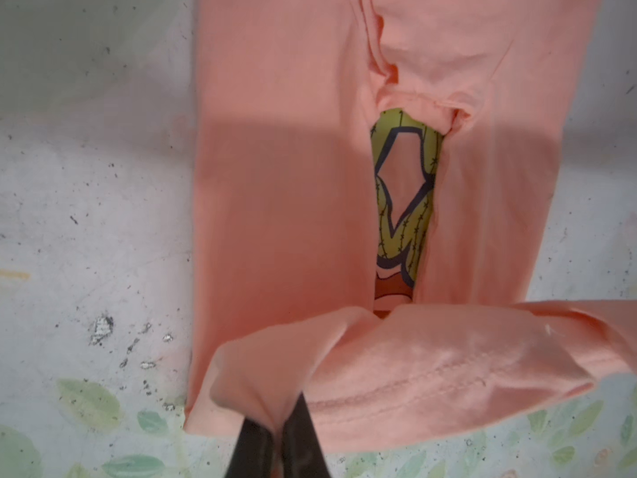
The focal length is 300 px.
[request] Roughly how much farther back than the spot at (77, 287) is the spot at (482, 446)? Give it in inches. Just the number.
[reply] 6.8
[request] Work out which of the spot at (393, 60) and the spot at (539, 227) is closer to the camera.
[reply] spot at (393, 60)
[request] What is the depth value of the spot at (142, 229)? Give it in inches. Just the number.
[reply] 6.1
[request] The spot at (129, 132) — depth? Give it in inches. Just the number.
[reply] 5.6
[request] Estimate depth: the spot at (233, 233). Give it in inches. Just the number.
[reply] 6.7
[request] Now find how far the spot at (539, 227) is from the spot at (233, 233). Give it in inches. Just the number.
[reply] 9.4
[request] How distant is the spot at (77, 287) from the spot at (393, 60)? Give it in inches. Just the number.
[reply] 8.6
